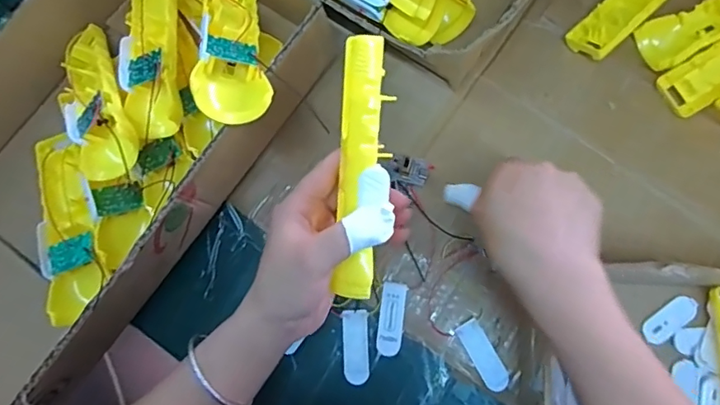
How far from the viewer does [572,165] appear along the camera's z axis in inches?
16.82

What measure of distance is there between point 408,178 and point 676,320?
0.803 ft

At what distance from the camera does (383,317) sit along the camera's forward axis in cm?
42.1

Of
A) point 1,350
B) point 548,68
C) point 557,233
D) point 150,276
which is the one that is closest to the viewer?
point 557,233

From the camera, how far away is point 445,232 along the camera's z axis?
427 millimetres

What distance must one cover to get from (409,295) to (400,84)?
0.610 ft

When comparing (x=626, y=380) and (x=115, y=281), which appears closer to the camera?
(x=626, y=380)

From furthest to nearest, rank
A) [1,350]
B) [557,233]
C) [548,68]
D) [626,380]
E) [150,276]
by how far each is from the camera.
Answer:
[1,350] > [548,68] > [150,276] > [557,233] > [626,380]

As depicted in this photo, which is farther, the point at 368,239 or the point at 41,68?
the point at 41,68

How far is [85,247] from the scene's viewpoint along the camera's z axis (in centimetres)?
42.3

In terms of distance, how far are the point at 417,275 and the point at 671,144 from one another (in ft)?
0.821

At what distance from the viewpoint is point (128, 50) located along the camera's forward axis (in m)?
0.417

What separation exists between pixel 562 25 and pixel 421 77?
144 millimetres

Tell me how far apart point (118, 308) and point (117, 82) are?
0.578 ft

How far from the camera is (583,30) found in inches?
17.48

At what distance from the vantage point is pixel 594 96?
438mm

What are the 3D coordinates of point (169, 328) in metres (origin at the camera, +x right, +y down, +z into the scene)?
(-0.155, 0.103, 0.435)

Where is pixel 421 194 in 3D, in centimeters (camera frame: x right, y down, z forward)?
(5.5, -0.8, 43.3)

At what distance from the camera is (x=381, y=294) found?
1.386 ft

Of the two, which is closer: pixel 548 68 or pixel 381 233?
pixel 381 233

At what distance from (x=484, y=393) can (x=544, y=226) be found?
0.567 feet

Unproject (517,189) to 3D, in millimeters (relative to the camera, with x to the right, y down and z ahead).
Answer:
(105, -9, 327)

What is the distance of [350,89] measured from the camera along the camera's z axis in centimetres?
31.2
